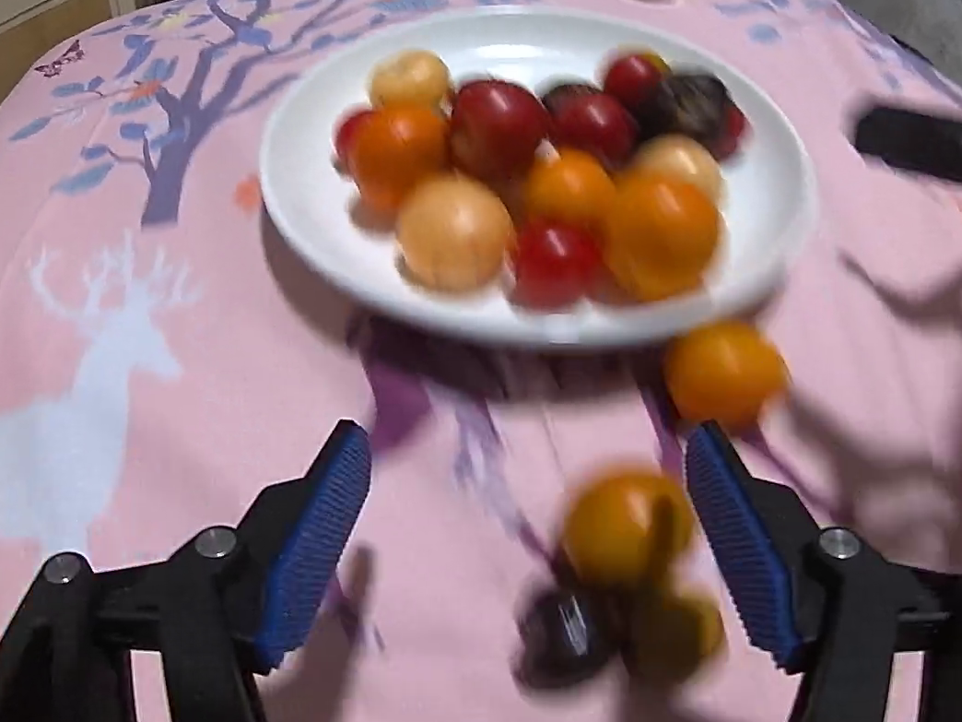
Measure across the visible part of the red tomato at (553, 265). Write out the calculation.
Real size ≈ 3.1 cm
Endpoints: (511, 265), (601, 265)
Size in pixels = 601 - 511 = 90 px
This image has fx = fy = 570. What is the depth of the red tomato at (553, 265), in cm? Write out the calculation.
Distance from the camera = focal length · real size / size in pixels = 570 · 3.1 / 90 = 19.6 cm
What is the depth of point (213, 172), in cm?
26.9
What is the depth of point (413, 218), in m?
0.20
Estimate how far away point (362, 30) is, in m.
0.40
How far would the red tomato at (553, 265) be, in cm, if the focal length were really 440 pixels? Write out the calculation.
Distance from the camera = focal length · real size / size in pixels = 440 · 3.1 / 90 = 15.2 cm
